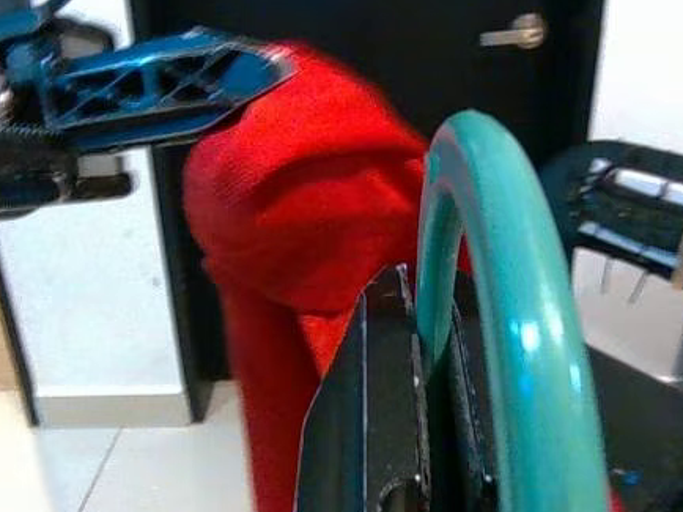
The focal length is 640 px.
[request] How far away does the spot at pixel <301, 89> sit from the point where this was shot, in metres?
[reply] Around 0.169 meters.
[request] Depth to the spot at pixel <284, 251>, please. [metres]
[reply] Around 0.173 meters.
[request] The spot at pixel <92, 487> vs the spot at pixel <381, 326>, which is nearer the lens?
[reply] The spot at pixel <381, 326>.
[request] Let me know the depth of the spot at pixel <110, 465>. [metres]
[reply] Around 1.300 meters.
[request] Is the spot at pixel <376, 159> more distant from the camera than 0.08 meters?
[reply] Yes.
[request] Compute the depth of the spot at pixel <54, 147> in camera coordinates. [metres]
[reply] Around 0.189 meters.
